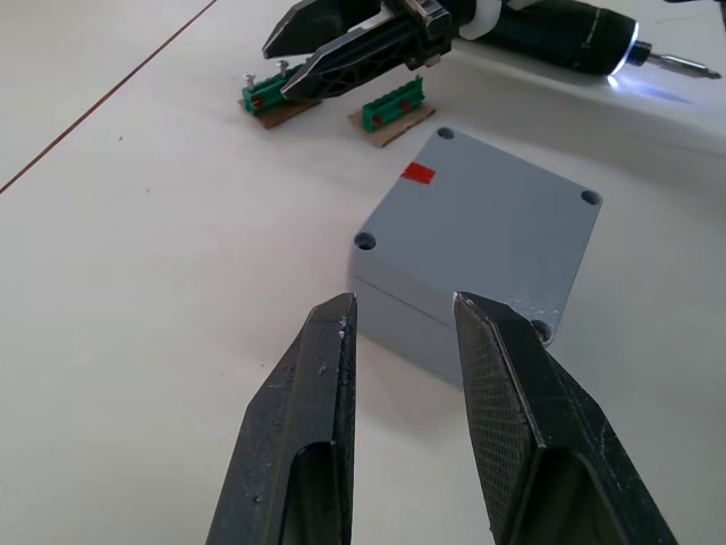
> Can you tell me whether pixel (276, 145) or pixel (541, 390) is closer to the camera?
Between pixel (276, 145) and pixel (541, 390), the one more in the foreground is pixel (541, 390).
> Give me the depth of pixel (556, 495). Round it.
The depth of pixel (556, 495) is 6 cm.
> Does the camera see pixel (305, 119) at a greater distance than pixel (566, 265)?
Yes.
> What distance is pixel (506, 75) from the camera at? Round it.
From the look of it, pixel (506, 75) is 32 cm from the camera.
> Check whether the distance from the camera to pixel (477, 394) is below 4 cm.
No.
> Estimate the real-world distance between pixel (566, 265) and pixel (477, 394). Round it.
The direct distance between pixel (566, 265) and pixel (477, 394) works out to 9 cm.
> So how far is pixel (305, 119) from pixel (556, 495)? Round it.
The direct distance between pixel (305, 119) and pixel (556, 495) works out to 25 cm.
